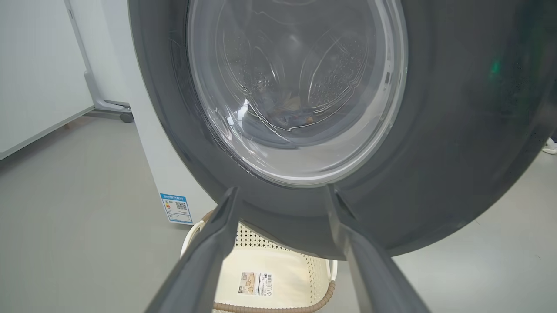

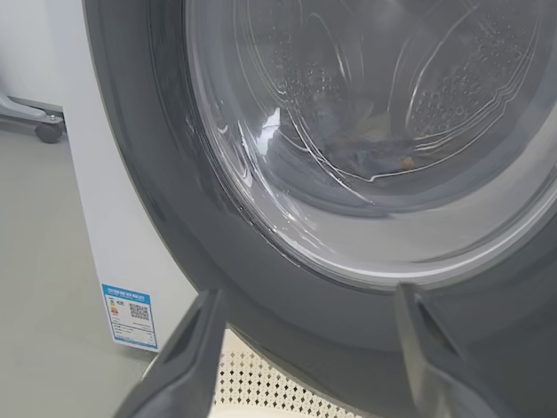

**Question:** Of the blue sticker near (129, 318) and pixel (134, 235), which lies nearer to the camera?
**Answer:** pixel (134, 235)

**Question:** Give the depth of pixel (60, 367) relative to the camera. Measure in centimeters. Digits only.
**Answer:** 54.8

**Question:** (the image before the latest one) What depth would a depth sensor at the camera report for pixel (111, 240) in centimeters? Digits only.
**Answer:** 49.2

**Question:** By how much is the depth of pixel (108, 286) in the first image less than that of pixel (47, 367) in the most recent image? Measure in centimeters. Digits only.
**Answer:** 12.4

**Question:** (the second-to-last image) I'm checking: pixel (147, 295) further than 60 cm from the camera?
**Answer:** No.

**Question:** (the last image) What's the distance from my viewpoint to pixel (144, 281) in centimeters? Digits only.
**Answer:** 52.7

